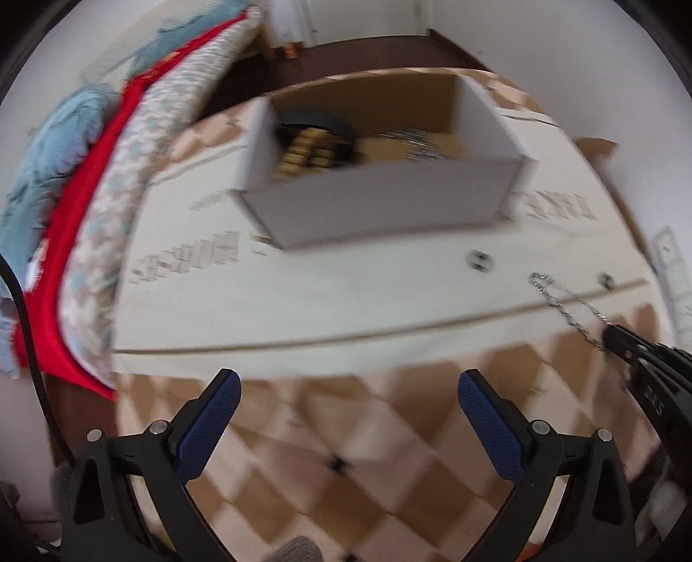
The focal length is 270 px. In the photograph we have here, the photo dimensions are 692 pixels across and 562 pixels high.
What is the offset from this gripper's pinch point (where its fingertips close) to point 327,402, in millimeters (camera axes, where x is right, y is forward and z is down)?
(-12, 27, 34)

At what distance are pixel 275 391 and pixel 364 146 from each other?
0.724 ft

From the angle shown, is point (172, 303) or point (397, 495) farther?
point (172, 303)

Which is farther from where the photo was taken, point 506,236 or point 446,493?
point 506,236

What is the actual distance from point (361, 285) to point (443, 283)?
0.182 feet

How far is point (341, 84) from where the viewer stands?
172mm

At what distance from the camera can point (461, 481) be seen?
12.7cm

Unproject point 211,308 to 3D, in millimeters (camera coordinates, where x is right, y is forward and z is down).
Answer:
(-108, 192, 12)

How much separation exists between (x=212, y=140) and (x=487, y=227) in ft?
1.11

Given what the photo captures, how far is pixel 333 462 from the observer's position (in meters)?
0.14

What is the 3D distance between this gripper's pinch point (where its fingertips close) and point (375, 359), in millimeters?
37

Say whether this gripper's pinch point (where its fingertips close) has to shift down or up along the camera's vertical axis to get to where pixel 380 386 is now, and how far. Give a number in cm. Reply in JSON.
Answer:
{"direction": "down", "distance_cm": 2.2}

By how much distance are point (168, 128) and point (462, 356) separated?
621 millimetres

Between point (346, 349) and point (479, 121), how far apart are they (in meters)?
0.20

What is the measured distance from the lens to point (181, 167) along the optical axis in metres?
0.27

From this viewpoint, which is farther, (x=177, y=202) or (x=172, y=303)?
(x=177, y=202)

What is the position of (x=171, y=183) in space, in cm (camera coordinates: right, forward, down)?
(-22.4, 26.2, -14.0)

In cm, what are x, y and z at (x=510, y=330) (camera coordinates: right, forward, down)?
(10.9, 15.4, 2.5)

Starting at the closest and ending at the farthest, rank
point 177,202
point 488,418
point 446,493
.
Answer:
point 488,418
point 446,493
point 177,202

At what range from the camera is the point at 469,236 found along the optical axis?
180 millimetres

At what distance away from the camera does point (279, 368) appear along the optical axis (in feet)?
0.55

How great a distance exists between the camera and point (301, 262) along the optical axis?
0.19 m

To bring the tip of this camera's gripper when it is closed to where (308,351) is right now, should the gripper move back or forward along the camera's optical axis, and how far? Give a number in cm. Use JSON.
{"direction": "forward", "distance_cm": 4.0}

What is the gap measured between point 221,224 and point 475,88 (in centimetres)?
24.9

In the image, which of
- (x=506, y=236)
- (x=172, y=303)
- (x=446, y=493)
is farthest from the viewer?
(x=172, y=303)

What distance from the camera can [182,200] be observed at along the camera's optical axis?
0.24 metres

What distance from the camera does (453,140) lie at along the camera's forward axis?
0.21 m
